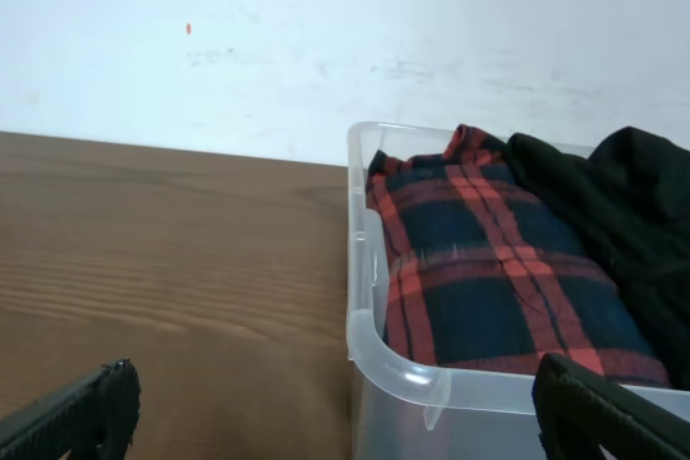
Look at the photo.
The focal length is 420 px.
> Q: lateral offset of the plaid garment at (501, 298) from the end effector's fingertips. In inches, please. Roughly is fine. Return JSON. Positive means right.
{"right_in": 4}
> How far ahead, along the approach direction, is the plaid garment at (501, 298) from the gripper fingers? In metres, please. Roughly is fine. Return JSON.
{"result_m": 0.12}
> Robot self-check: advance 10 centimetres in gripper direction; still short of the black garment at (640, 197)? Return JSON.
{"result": true}
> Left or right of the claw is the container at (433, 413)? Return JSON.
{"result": "right"}
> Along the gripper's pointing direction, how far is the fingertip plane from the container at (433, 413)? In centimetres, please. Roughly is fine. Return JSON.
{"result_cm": 3}
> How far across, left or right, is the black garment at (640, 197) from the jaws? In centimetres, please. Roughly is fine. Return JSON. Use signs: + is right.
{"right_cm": 26}
